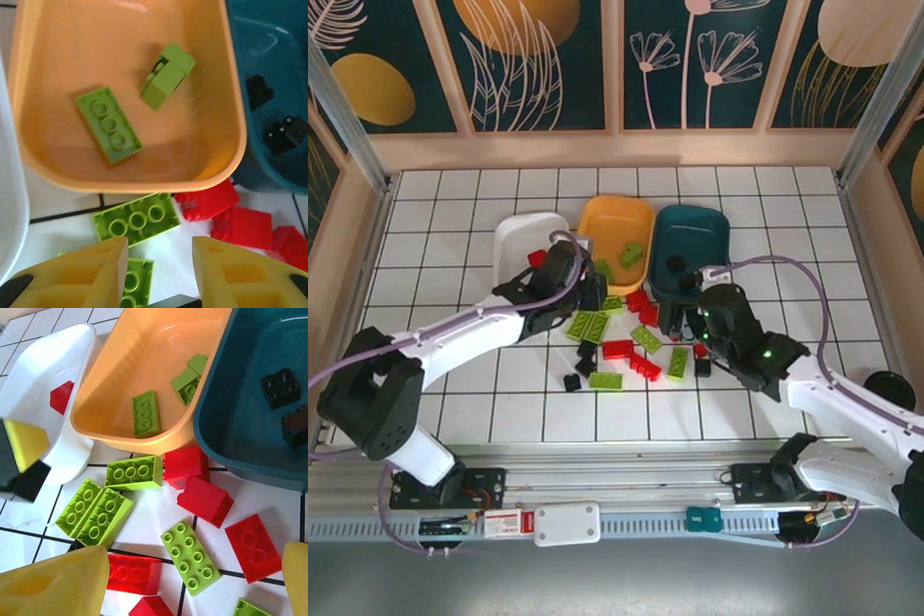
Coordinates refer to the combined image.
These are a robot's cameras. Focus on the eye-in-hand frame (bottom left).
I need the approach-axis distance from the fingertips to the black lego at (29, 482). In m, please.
Around 0.096 m.
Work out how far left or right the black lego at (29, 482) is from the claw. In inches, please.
Left: 4.8 in.
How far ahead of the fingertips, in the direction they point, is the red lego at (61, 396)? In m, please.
Around 0.302 m.
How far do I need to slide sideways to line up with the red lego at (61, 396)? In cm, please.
Left: 18.7 cm.
